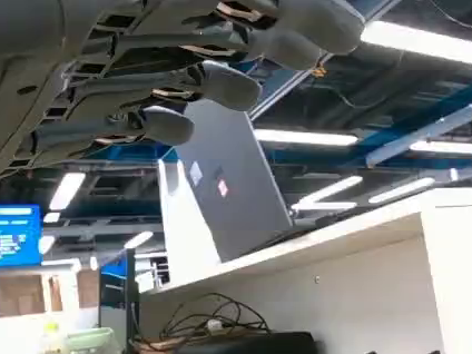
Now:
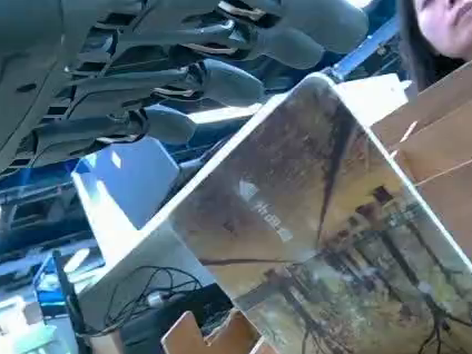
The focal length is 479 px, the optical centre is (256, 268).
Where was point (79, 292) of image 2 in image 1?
[143, 293]
